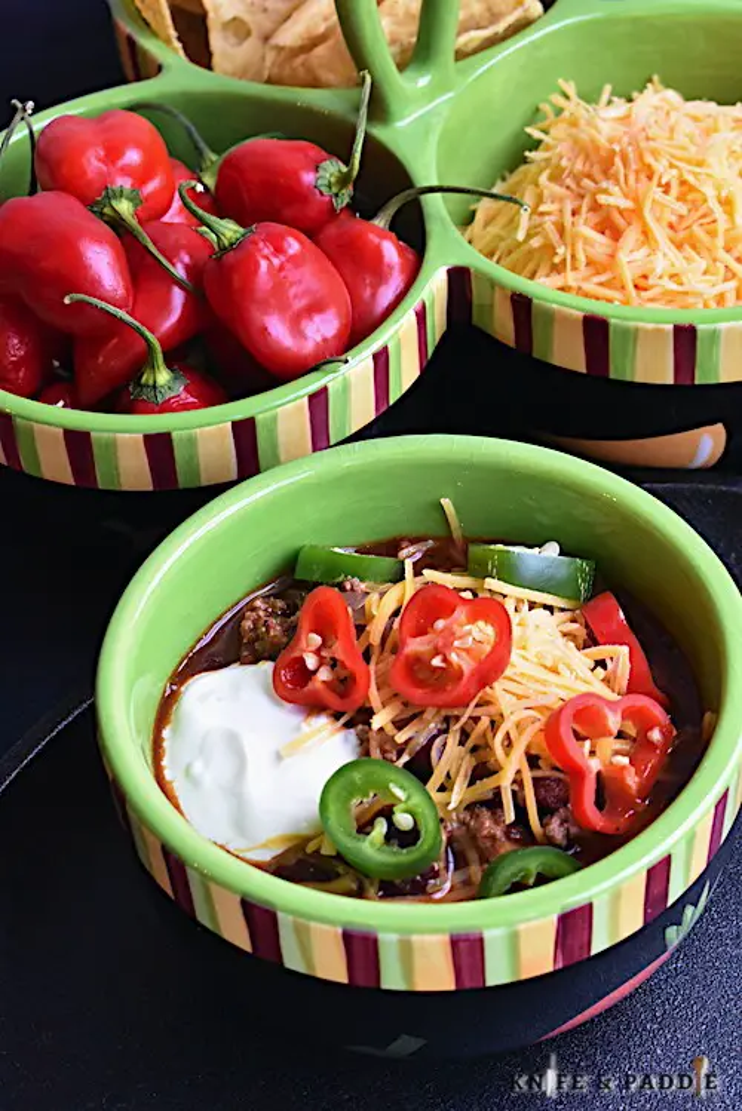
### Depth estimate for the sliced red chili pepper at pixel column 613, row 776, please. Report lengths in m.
The sliced red chili pepper at pixel column 613, row 776 sits about 0.482 metres away.

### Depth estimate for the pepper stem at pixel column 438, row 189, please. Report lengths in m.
The pepper stem at pixel column 438, row 189 sits about 0.621 metres away.

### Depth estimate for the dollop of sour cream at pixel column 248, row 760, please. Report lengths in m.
The dollop of sour cream at pixel column 248, row 760 sits about 0.491 metres away.

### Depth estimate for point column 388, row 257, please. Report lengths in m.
Point column 388, row 257 sits about 0.598 metres away.

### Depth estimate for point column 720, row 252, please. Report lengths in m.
Point column 720, row 252 sits about 0.623 metres away.

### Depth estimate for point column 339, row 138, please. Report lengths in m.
Point column 339, row 138 sits about 0.671 metres away.

